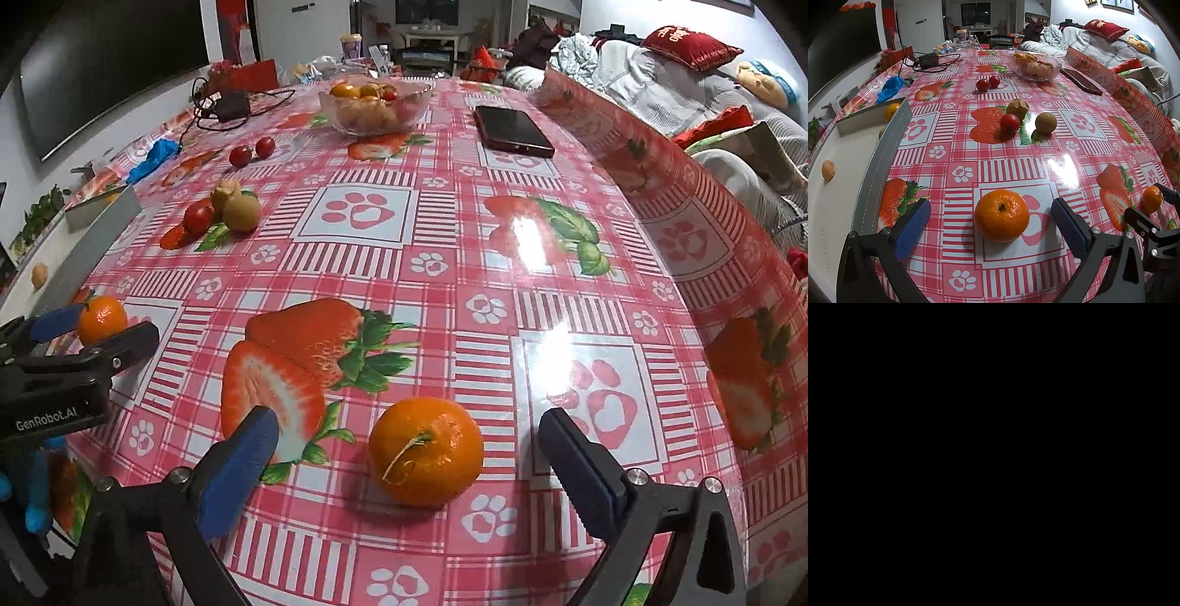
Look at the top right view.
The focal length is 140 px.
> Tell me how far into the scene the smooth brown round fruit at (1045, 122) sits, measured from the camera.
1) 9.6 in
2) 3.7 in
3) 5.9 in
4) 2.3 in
3)
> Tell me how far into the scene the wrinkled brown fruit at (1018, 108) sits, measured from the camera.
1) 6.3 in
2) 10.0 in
1)
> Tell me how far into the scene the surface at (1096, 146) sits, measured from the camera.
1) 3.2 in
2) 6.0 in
2)
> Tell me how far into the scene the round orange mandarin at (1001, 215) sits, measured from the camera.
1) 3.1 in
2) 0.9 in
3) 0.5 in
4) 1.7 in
1)
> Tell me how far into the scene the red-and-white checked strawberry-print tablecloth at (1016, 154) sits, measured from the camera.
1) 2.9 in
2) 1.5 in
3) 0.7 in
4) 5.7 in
4)
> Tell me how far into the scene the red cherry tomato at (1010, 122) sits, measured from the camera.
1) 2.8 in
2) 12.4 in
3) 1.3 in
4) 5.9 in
4)
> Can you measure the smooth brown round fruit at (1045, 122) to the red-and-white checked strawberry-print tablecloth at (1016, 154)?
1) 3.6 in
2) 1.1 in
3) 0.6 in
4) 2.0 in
4)
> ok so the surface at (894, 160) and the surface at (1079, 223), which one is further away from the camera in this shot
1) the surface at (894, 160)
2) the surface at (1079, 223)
1)
